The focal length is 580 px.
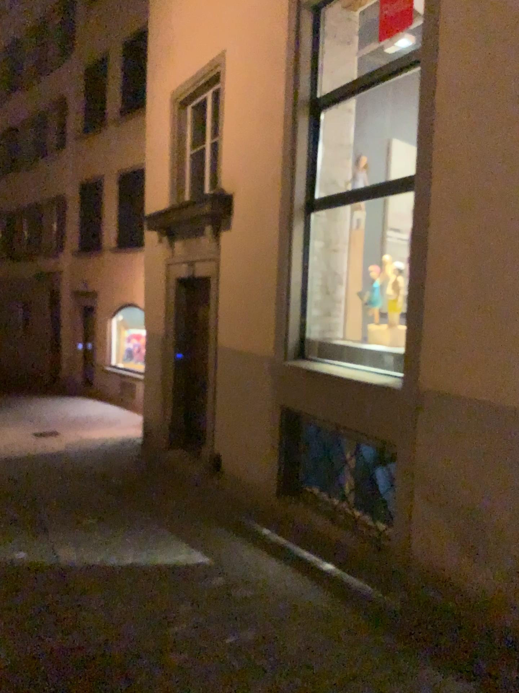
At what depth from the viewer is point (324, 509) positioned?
15.7 feet

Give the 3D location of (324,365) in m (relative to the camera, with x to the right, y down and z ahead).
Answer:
(0.52, 0.21, 4.61)

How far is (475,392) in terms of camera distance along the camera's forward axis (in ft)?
10.7

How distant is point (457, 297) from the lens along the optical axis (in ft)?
11.1

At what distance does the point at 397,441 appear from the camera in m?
3.84

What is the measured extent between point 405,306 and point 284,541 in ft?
6.66

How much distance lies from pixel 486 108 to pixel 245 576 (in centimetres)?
318

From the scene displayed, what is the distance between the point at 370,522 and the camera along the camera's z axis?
4266 mm

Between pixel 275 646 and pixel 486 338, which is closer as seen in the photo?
pixel 275 646

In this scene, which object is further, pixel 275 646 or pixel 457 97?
pixel 457 97

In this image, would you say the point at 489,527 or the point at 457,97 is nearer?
the point at 489,527

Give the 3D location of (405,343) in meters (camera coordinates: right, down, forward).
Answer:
(0.94, 0.03, 3.72)

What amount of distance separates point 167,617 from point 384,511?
166 cm

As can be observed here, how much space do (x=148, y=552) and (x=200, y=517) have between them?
0.77m

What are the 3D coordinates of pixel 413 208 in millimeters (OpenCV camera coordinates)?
(979, -822, 3686)

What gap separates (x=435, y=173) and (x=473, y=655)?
2.65m

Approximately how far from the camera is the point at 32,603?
347cm

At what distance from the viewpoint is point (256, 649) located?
9.77 feet

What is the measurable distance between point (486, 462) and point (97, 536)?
9.71ft

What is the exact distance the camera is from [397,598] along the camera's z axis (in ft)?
11.5

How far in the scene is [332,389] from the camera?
447 centimetres
